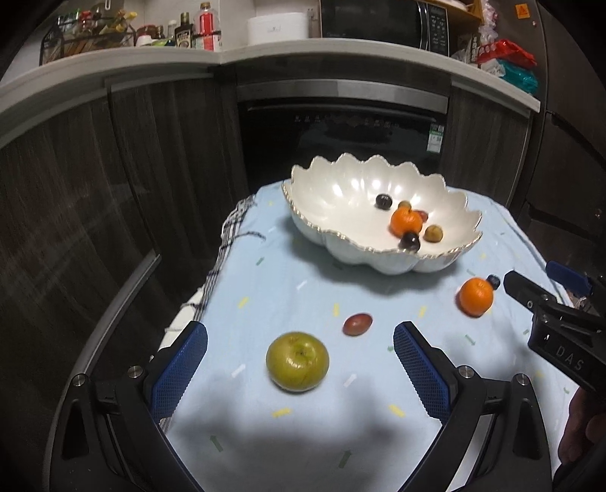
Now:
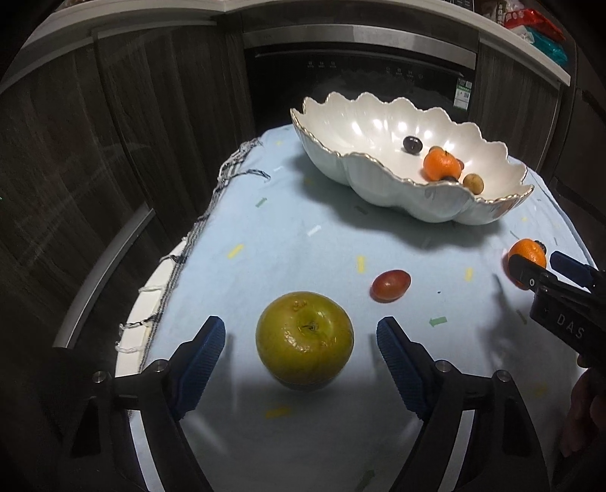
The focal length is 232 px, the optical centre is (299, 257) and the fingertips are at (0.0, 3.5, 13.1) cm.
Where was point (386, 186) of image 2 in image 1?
[353, 253]
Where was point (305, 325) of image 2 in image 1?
[298, 351]
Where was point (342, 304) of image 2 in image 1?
[321, 339]
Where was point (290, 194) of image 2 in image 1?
[282, 253]
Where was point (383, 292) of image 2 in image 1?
[351, 329]
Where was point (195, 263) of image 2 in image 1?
[213, 311]
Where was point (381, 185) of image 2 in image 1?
[349, 252]
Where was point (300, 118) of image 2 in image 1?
[289, 190]
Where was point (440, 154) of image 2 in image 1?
[404, 213]
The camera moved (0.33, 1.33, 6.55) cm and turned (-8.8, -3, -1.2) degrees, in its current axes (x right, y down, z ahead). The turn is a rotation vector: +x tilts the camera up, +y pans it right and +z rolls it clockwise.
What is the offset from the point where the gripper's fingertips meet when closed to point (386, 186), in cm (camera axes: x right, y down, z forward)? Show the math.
Match in image 1: (353, 253)
Lens distortion: too large to triangulate
Depth by eye ≈ 14.7 cm
Right of the camera ≈ 6.0 cm
Down from the camera ≈ -5.0 cm
From the fingertips = (right, down, depth) − fingertips = (6.0, -5.0, 14.7) − (0.0, 3.5, 13.1) = (6.0, -8.5, 1.6) cm
Would closing now pinch that exact spot? no
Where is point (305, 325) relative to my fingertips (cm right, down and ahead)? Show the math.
Match in image 1: (298, 351)
Lens distortion: too large to triangulate
Depth by eye ≈ 9.7 cm
Right of the camera = (x − centre x) × depth / focal length = (305 − 299) × 9.7 / 232 = 0.3 cm
Down from the camera = (y − centre y) × depth / focal length = (325 − 257) × 9.7 / 232 = 2.8 cm
From the fingertips = (right, down, depth) − fingertips = (0.3, 2.8, 9.7) − (0.0, 3.5, 13.1) = (0.3, -0.7, -3.4) cm
Would closing now pinch that exact spot? maybe
